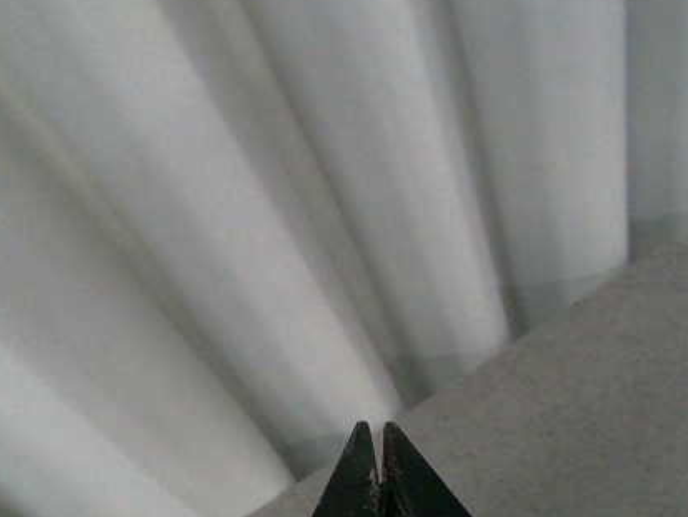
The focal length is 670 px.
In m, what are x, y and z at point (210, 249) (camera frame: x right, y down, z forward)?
(-0.083, -0.005, 0.409)

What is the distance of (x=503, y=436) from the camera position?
0.507 meters

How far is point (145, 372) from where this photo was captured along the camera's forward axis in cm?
40.2

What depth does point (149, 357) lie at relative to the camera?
0.402 m

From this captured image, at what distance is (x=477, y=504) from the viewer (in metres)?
0.477

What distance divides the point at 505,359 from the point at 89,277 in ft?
1.131

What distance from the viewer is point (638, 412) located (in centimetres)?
48.7

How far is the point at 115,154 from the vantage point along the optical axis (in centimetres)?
35.8

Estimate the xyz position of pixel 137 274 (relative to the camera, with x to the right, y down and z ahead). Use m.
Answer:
(-0.128, 0.010, 0.404)

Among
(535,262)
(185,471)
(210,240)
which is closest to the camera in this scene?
(210,240)

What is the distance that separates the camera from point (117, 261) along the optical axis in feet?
1.259

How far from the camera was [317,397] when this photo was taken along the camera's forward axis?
20.89 inches

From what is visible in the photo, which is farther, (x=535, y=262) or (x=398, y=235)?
(x=535, y=262)

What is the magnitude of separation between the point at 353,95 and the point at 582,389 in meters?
0.285

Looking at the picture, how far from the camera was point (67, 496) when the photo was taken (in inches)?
17.78

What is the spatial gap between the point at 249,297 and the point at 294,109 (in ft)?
0.415

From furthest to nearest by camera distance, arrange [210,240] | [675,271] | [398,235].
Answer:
[675,271] > [398,235] > [210,240]

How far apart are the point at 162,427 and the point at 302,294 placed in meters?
0.127

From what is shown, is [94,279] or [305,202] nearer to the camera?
[94,279]

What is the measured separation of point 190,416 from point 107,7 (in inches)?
10.37

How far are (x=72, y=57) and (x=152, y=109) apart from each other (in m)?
0.044

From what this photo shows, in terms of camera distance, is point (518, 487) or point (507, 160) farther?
point (507, 160)

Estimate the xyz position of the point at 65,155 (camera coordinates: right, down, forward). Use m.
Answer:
(-0.153, -0.056, 0.358)
